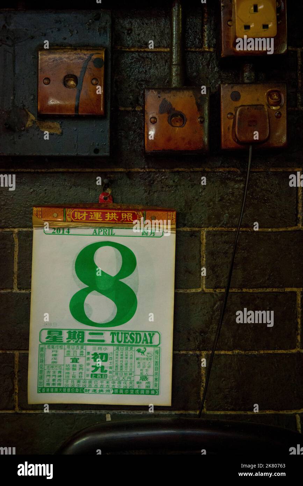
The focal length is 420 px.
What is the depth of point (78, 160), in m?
0.572
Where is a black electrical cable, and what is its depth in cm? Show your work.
Pixel: (227, 285)
Edge pixels: (200, 415), (250, 144)
Size in the image = sqrt((250 - 200)**2 + (415 - 144)**2) = 276 px
Physical size ~ 37.3 cm
Depth = focal length * physical size / size in the image = 420 * 37.3 / 276 = 56.8 cm
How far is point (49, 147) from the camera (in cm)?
54.9
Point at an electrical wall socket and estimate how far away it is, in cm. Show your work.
Pixel: (253, 115)
Edge pixels: (221, 128), (286, 103)
Size in the image = sqrt((286 - 221)**2 + (128 - 103)**2) = 70 px
Physical size ~ 9.1 cm
Depth = focal length * physical size / size in the image = 420 * 9.1 / 70 = 54.6 cm
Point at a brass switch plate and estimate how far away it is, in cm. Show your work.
Pixel: (71, 81)
Edge pixels: (57, 114), (85, 49)
Size in the image = sqrt((85 - 57)**2 + (114 - 49)**2) = 71 px
Physical size ~ 9.3 cm
Depth = focal length * physical size / size in the image = 420 * 9.3 / 71 = 55.0 cm
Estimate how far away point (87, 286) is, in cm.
56.8
